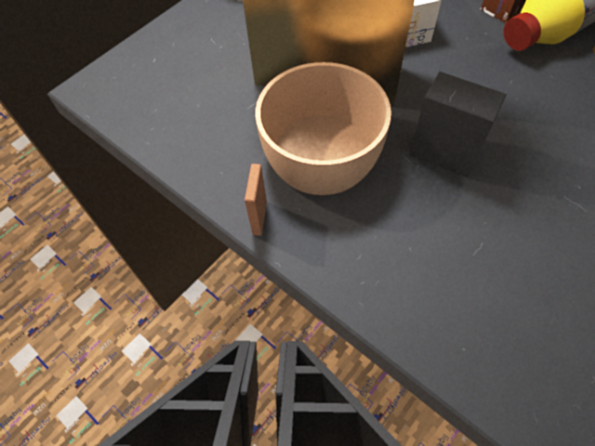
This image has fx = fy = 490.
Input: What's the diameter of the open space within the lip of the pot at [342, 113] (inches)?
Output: ~3.7 inches
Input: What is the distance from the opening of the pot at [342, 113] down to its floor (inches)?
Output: ~2.0 inches
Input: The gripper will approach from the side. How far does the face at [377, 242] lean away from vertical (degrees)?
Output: ~90°
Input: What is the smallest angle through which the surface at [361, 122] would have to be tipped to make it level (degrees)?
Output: ~72°
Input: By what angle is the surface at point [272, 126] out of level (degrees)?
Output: ~76°
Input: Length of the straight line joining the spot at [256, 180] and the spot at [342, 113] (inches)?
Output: ~5.0 inches
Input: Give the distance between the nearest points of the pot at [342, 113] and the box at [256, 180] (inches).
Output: ~0.6 inches
